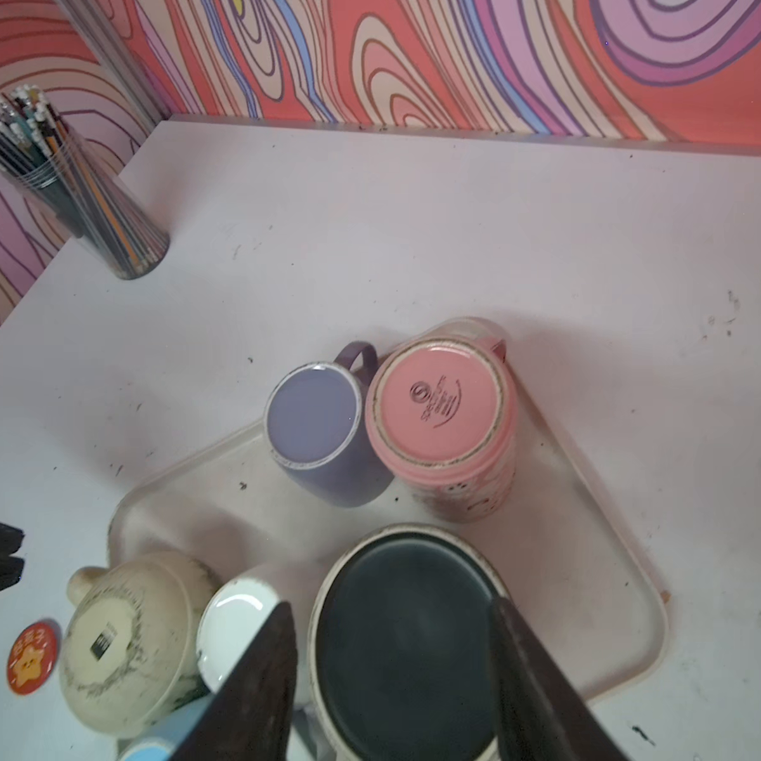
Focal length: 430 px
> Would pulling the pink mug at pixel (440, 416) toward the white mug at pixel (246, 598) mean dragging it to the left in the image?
yes
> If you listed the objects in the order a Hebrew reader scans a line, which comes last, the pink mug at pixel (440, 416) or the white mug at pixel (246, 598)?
the white mug
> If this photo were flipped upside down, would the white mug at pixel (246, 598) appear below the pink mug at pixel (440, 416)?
no
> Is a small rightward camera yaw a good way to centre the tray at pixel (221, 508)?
no
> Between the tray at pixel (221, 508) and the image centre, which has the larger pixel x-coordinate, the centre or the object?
the centre
